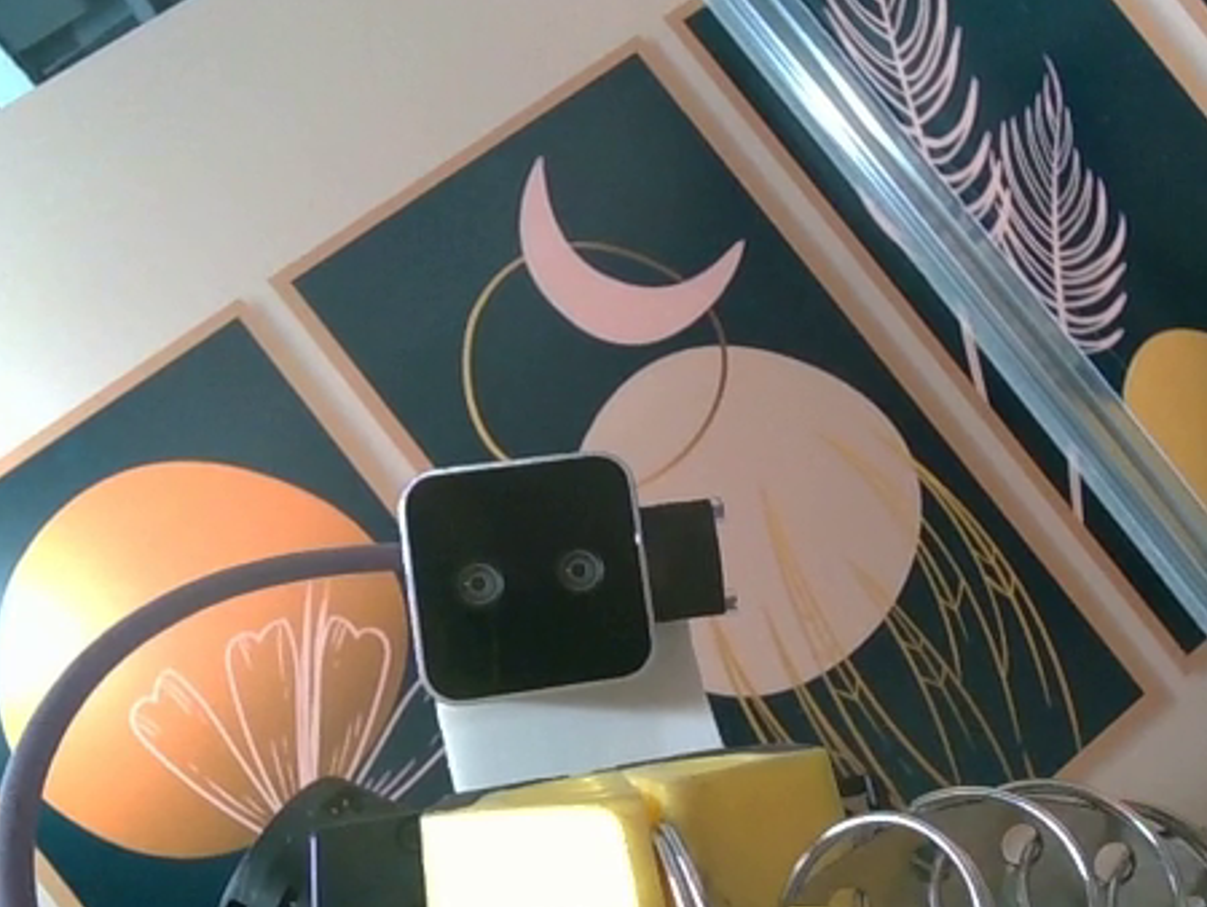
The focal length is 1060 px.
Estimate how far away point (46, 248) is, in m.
0.70
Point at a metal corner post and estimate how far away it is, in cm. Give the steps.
Location: (1060, 387)
Endpoints: (984, 351), (1043, 304)
Span in the image = √((1043 - 984)² + (351 - 304)²) = 75 px
Real span ≈ 5.2 cm
Distance from the camera = focal length × real span / span in the image = 1060 × 5.2 / 75 = 73.5 cm
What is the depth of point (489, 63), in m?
0.77
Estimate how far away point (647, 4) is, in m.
0.79
